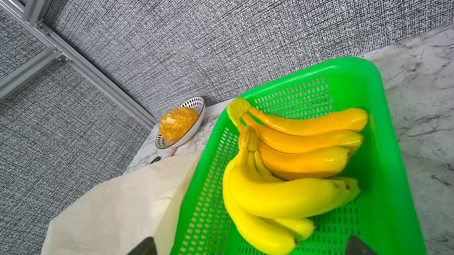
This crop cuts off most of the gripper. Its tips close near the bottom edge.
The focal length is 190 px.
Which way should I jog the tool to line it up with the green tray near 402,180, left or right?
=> Right
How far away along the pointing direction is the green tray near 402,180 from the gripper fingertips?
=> 6.8 cm
